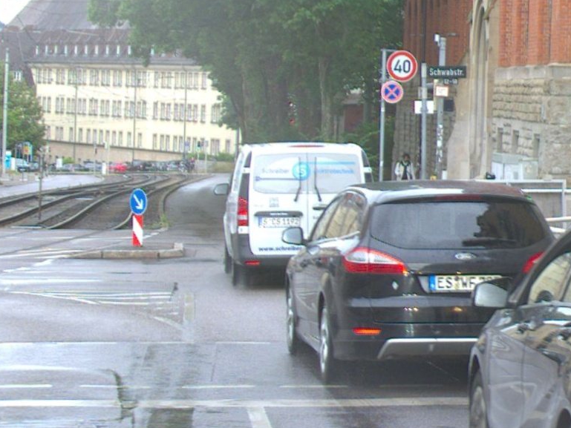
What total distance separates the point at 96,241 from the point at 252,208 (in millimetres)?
7561

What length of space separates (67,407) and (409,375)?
252 cm

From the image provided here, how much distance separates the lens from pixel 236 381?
18911mm

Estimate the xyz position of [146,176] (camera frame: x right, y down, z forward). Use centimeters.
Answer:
(-224, -60, 4142)

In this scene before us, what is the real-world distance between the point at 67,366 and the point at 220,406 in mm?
3489

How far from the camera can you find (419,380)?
61.8ft

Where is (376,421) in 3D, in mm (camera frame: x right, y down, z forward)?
(555, 1269, 15665)

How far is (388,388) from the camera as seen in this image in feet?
59.5

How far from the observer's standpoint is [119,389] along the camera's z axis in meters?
18.1

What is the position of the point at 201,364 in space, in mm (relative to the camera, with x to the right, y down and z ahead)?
(-656, 1181, 20139)

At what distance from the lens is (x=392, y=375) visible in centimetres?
1771

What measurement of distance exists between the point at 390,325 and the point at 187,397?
4.85 ft

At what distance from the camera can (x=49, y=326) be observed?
80.5 feet

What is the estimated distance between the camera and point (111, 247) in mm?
40847

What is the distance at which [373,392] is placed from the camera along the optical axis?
17.8 metres

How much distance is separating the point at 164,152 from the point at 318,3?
31.1 meters

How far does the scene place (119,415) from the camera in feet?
53.9
